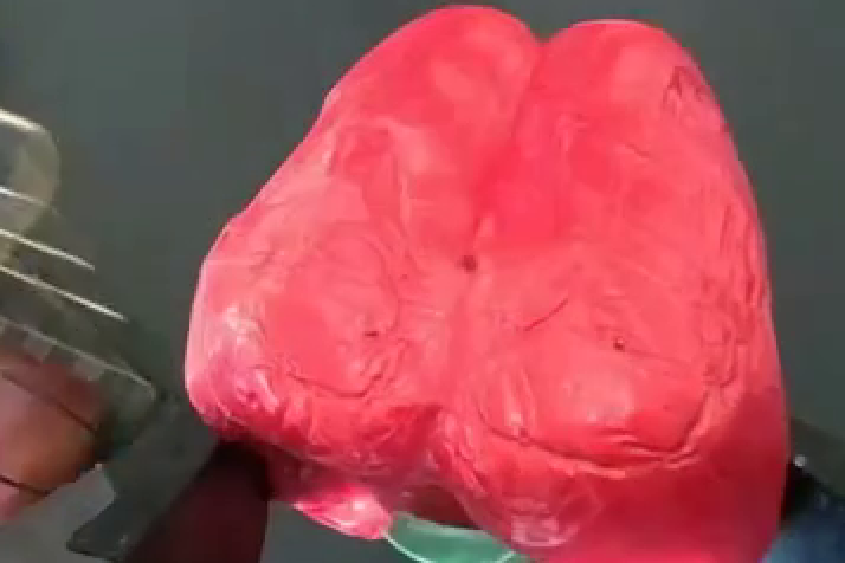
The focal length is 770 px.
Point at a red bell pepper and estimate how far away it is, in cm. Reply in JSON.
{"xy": [484, 344], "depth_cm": 7.3}
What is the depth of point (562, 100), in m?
0.087
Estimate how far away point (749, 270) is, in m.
0.077
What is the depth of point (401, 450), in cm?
7.4
